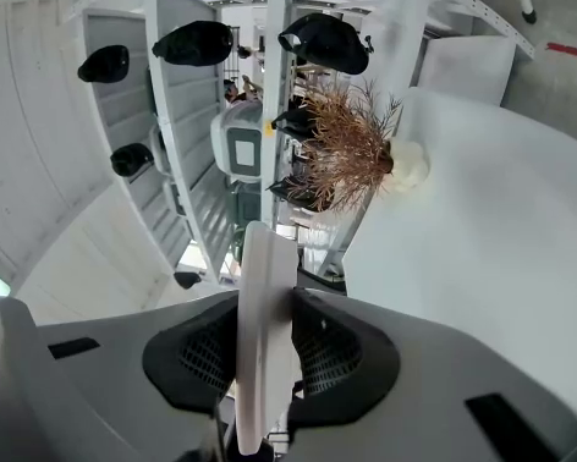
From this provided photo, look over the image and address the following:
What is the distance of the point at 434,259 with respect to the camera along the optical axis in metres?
0.281

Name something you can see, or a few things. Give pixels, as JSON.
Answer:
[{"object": "white tabletop", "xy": [509, 254]}, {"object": "thin white slab", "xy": [258, 353]}]

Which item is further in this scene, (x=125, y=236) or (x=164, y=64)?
(x=125, y=236)

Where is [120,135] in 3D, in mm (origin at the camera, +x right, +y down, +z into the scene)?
(-885, -477, 663)

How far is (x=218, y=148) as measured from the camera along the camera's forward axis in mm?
702

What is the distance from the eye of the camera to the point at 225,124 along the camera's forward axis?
61.1 cm

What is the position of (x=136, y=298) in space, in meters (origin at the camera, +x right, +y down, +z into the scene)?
(-2.174, 1.078, 2.179)

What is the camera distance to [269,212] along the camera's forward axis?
84.3 cm

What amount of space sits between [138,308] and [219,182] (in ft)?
8.271

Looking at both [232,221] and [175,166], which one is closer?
[175,166]

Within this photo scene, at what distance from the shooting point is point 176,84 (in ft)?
1.721

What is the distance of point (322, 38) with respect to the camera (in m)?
0.295

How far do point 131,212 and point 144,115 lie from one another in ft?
5.410

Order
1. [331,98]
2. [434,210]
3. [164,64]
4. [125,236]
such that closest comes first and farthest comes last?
[331,98] → [434,210] → [164,64] → [125,236]

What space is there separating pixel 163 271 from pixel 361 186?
3441 mm

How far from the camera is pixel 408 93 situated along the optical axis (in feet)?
1.072

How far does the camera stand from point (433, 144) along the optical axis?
10.98 inches

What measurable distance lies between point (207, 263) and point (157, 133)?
3.032 ft
